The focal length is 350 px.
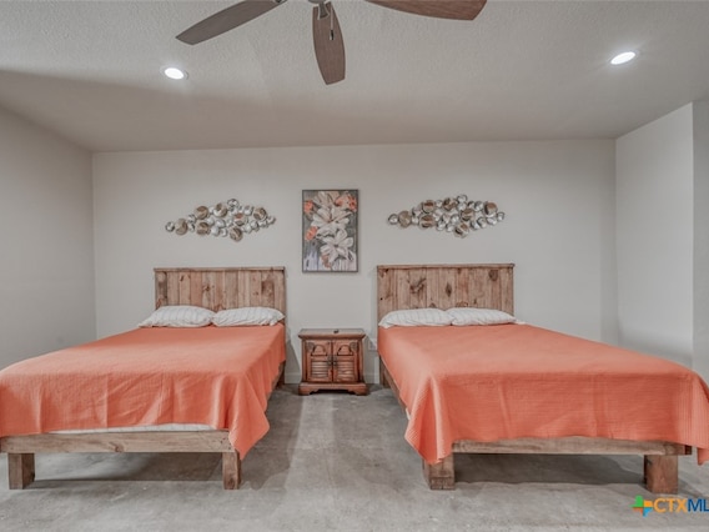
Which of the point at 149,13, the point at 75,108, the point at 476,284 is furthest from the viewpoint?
the point at 476,284

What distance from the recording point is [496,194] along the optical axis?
369 centimetres

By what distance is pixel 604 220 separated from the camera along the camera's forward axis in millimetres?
3699

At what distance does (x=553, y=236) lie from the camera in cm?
371

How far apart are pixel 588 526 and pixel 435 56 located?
8.43ft

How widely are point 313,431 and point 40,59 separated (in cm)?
296

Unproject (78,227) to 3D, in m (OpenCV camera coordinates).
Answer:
(-2.82, -0.39, 3.41)

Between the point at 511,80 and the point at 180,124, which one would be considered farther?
the point at 180,124

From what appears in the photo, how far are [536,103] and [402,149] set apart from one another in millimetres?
1269

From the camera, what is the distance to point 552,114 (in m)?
3.04

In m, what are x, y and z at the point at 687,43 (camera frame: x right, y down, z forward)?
(1.93, -1.29, 2.12)

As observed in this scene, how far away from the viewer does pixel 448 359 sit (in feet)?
6.65

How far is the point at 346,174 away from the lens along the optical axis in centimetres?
366

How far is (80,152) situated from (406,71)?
134 inches

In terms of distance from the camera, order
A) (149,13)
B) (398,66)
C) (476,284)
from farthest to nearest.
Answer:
(476,284) → (398,66) → (149,13)

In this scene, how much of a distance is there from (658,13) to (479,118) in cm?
130

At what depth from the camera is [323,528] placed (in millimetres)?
1560

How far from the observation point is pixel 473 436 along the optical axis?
1769 mm

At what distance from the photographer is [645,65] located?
2.35 m

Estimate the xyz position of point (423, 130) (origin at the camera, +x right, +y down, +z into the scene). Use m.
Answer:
(0.65, -1.28, 3.32)

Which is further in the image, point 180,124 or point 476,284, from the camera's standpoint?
point 476,284

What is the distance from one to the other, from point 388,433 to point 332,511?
874 millimetres

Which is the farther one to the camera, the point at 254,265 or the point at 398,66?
the point at 254,265
